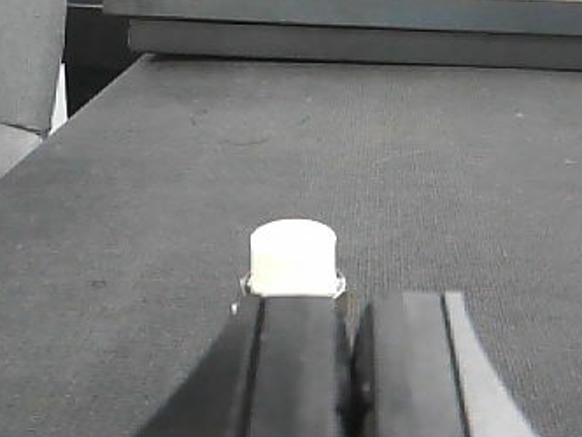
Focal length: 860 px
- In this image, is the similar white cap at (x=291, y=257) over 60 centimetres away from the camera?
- No.
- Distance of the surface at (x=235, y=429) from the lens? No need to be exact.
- 8 centimetres.
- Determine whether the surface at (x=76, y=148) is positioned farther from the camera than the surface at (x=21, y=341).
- Yes.
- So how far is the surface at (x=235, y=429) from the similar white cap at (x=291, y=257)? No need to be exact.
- 30 centimetres.
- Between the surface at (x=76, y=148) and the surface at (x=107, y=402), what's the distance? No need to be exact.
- 32 centimetres.
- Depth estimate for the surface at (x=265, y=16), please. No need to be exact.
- 87 centimetres.
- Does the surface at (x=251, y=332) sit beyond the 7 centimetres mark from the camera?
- Yes.
